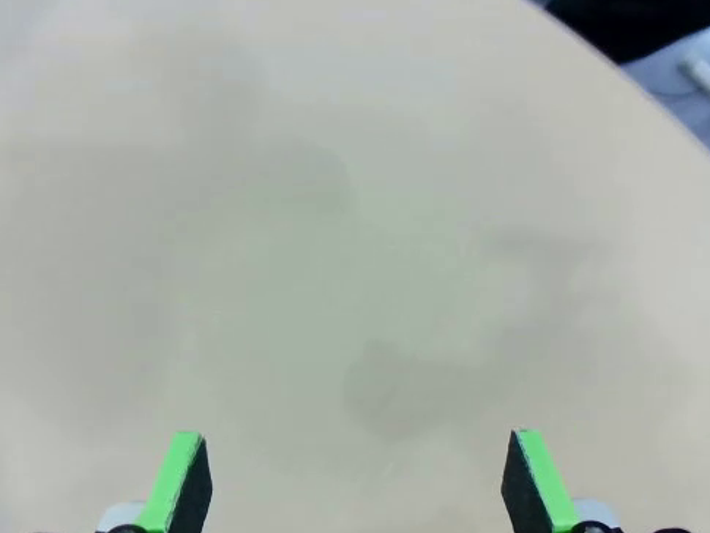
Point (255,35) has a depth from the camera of 34 centimetres.
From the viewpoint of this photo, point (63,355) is 29 centimetres away.
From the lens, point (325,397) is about 30 centimetres away.
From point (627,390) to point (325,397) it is 20 centimetres.
